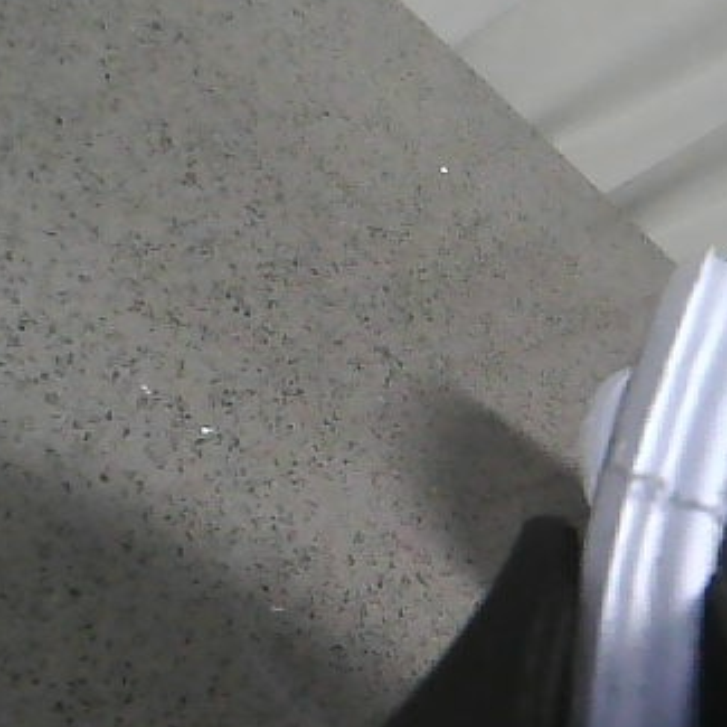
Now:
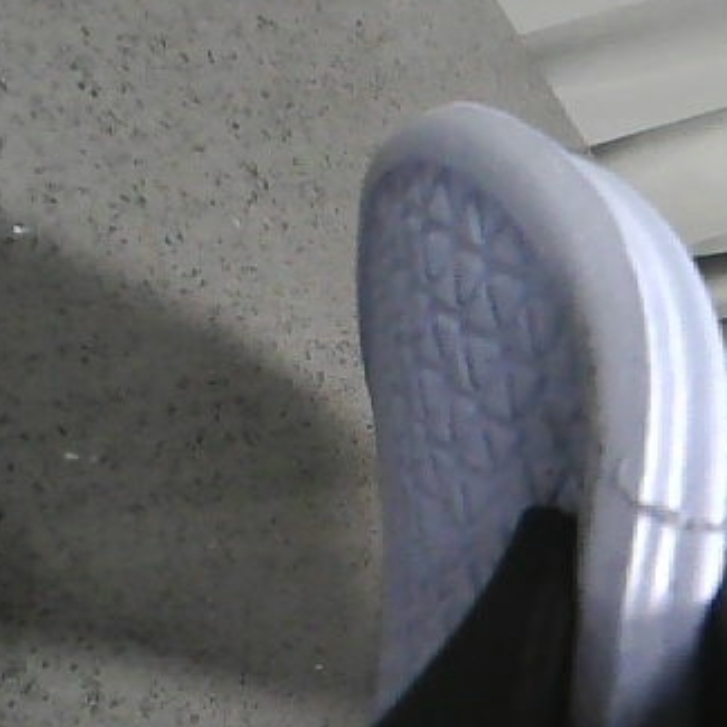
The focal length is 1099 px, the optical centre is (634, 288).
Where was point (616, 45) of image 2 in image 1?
[693, 182]
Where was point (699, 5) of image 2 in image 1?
out of view
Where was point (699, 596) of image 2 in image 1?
moved
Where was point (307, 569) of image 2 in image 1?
hidden
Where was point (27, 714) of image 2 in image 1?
out of view
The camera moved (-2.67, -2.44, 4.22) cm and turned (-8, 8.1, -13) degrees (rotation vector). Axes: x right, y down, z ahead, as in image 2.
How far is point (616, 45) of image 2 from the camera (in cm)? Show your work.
In image 1: (693, 182)
Lens distortion: small
With the camera's turn undone = (693, 182) rotated by (8, -8.1, 13) degrees = (579, 24)
Shift in x = 579 − 616 = -37 px
Pixels from centre = 579 − 634 = -55 px
Depth = (focal length × move right − pixels from centre × move ahead) ÷ shift = (1099 × (-2.67) − (-55) × 4.22) ÷ (-37) = (-2934.33 − (-232.1)) ÷ (-37) = -2702.23 ÷ (-37) = 73.0 cm
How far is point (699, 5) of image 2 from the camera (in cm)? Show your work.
In image 1: out of view, so can't triangulate
Depth by eye ≈ 69.9 cm
